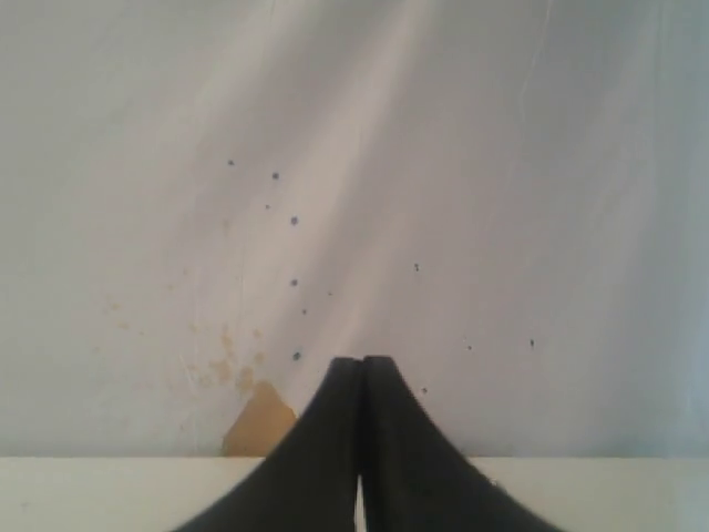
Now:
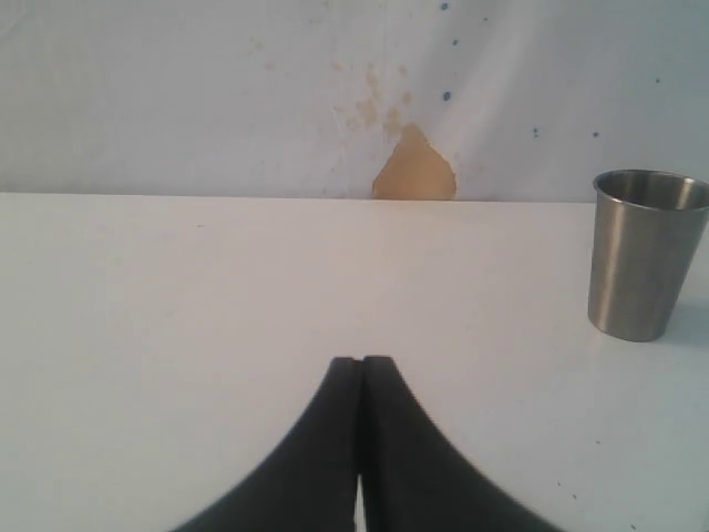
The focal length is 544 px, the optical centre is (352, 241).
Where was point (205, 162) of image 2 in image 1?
[40, 419]
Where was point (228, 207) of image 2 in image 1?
[60, 471]
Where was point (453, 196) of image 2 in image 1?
hidden
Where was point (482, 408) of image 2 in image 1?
out of view
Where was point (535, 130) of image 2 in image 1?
hidden
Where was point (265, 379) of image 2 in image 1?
out of view
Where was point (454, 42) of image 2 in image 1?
[304, 311]
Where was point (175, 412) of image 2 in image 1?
out of view
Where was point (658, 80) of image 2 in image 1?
[474, 349]
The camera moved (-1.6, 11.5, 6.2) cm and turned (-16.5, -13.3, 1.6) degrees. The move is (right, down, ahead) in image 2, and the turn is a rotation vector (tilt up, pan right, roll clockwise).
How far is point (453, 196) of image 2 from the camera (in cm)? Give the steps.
Same point in image 1: hidden, so can't triangulate
Depth: about 70.5 cm
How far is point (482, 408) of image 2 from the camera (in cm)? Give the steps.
Same point in image 1: out of view, so can't triangulate
Depth: about 37.4 cm
